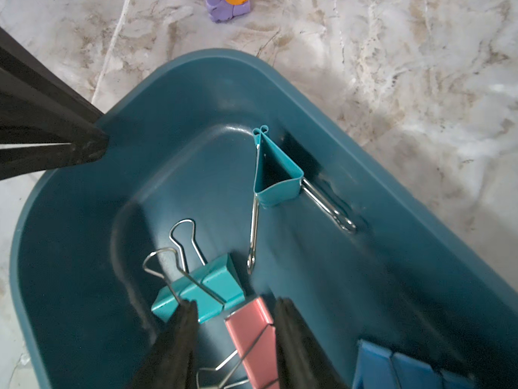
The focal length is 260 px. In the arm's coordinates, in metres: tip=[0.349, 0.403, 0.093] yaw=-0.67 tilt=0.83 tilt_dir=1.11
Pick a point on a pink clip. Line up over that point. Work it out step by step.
Pink clip: at (252, 334)
Spot straight below the gripper: (261, 293)
Offset right in the image ≈ -0.004 m
Offset up in the image ≈ -0.018 m
Image right, in the arm's axes = (cos(yaw), sin(yaw)) = (cos(-0.67), sin(-0.67)) = (0.784, -0.621)
Image up, in the arm's axes = (-sin(yaw), cos(yaw)) = (0.621, 0.784)
Move = offset right × image right + offset up × image up = -0.004 × (0.784, -0.621) + (-0.018) × (0.621, 0.784) = (-0.014, -0.012) m
Target = tip + move = (0.349, 0.403) + (-0.014, -0.012) = (0.335, 0.391) m
Distance to move = √((-0.014)² + (-0.012)²) = 0.018 m
Lined up before moving (within 0.02 m)? 0.018 < 0.02, so yes
